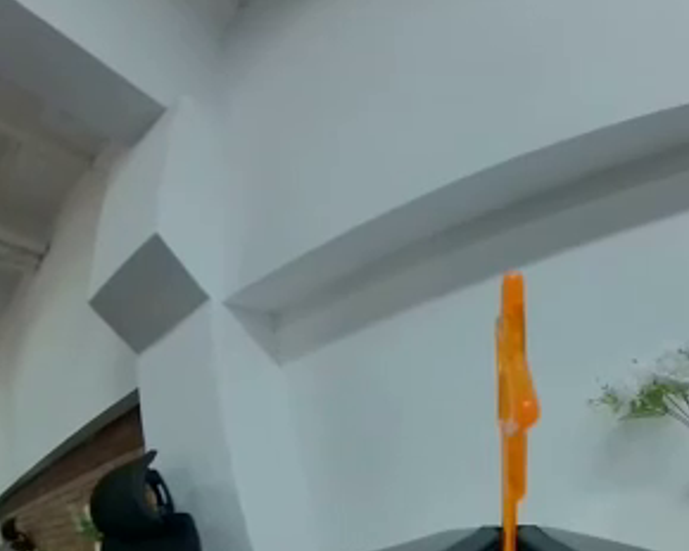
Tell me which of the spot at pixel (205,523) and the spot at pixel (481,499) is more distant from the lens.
spot at pixel (205,523)

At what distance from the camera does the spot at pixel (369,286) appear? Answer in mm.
920

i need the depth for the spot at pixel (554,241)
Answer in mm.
686

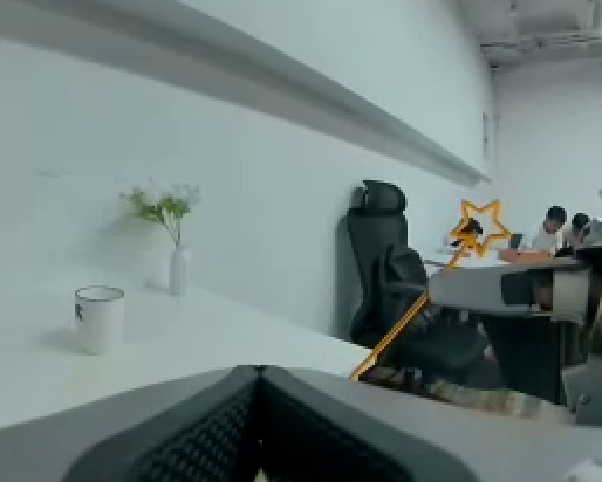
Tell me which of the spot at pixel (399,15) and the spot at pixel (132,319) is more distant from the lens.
spot at pixel (399,15)

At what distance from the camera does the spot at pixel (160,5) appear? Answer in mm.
703

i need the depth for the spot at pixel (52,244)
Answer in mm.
690

